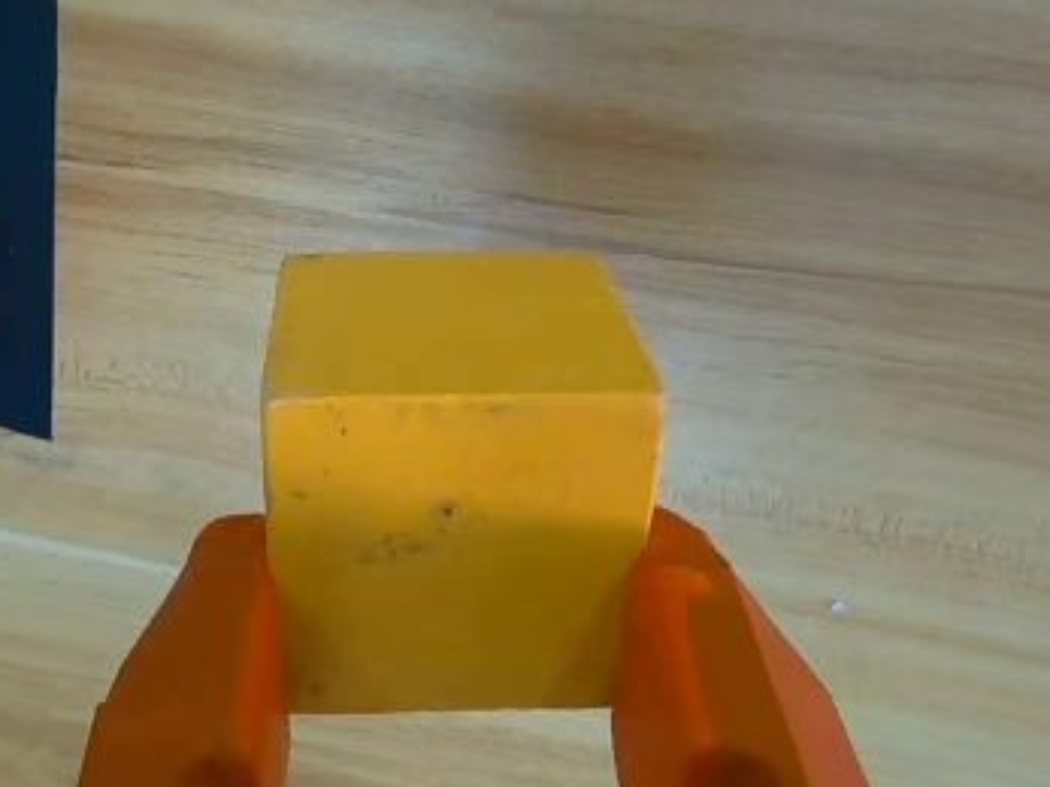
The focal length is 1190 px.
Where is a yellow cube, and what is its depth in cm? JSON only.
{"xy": [461, 401], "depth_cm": 11.8}
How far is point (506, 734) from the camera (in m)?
0.29
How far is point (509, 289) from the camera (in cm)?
13.9
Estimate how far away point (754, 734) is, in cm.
10.2
